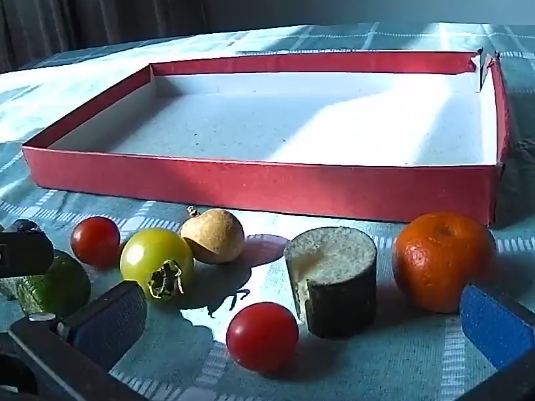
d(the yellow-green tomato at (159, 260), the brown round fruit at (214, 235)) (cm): 3.0
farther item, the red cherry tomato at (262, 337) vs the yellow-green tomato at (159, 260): yellow-green tomato
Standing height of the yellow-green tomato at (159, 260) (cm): 2.8
